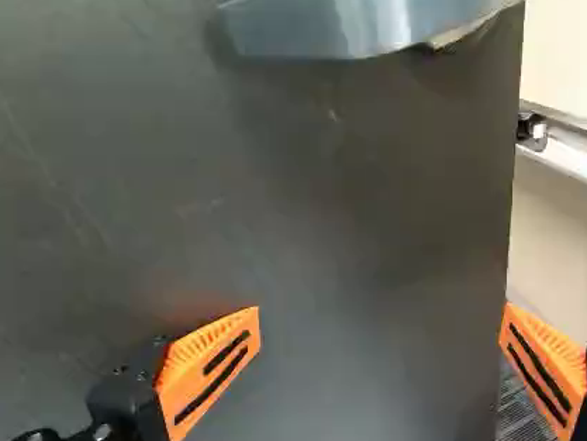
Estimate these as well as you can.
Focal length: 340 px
<question>distance from the spot at [580, 419] to the spot at [525, 206]? Measure in m. Round it.</question>
<answer>0.98 metres</answer>
<question>What's the distance to the spot at [580, 419] from the camera position? Measure in m. Round it.</question>
<answer>0.09 metres</answer>
<question>the spot at [130, 438] vs the spot at [525, 206], which is further away</question>
<answer>the spot at [525, 206]</answer>
<question>What depth would a depth sensor at the camera report for the spot at [508, 374]? Measure in m. Round it.</question>
<answer>0.86 metres</answer>
<question>Say whether the spot at [524, 319] sits closer to the lens than the spot at [556, 410] does. Answer yes or no.</question>
<answer>no</answer>
<question>Depth reading at the spot at [159, 379]? Measure in m. Round it.</question>
<answer>0.13 metres</answer>
<question>Roughly how far is the spot at [159, 379] from the spot at [508, 374] in the actual scene? Measure in m. Round it.</question>
<answer>1.06 metres</answer>
<question>Judging from the image, how far is the spot at [130, 438] from the spot at [556, 410]? Measure in m. Round it.</question>
<answer>0.15 metres</answer>
